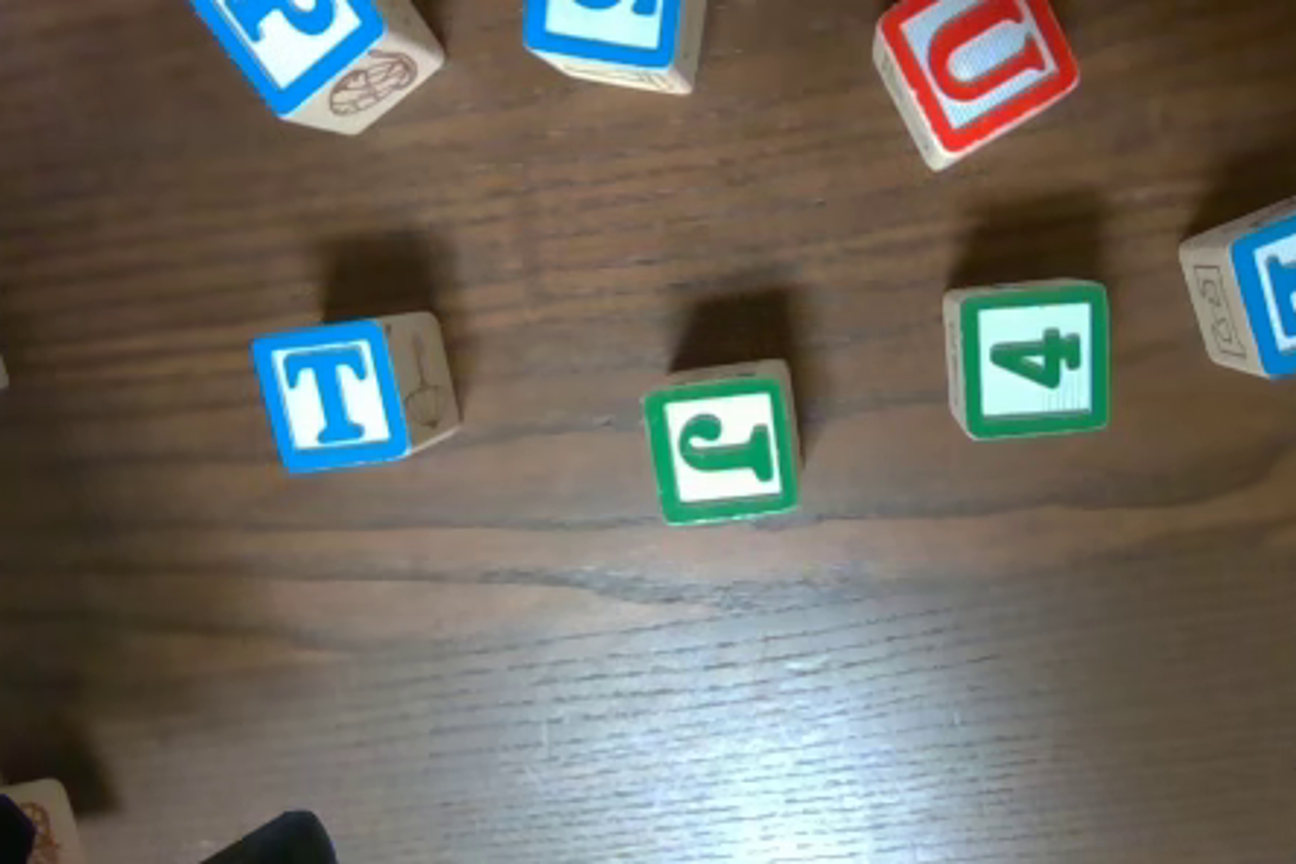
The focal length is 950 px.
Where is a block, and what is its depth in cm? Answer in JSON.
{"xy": [351, 378], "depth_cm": 20.3}
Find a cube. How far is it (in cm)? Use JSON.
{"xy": [1291, 272], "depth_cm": 18.9}
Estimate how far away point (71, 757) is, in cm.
26.7
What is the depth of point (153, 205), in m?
0.23
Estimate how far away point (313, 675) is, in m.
0.26
